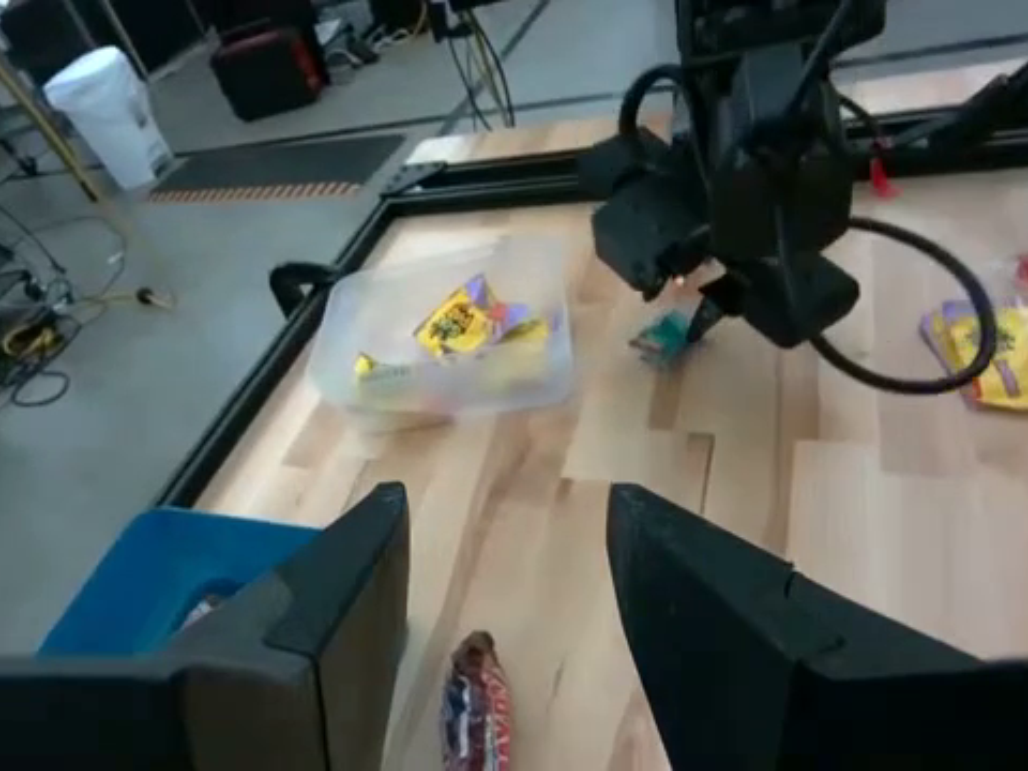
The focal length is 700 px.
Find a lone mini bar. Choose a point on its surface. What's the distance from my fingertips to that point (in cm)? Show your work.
Where the fingertips would meet: pixel (511, 513), depth ≈ 11.0 cm
Lone mini bar: pixel (476, 703), depth ≈ 32.3 cm
Forward = object depth − fingertip depth = 32.3 − 11.0 = 21.3 cm
Right of the fingertips ≈ 0.4 cm
Down from the fingertips ≈ 12.6 cm
Straight-line distance = √(forward² + right² + down²) = √(21.3² + 0.4² + 12.6²) = 24.8 cm
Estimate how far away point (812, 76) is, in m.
0.27
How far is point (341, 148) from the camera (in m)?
3.38
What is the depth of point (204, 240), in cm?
307.5
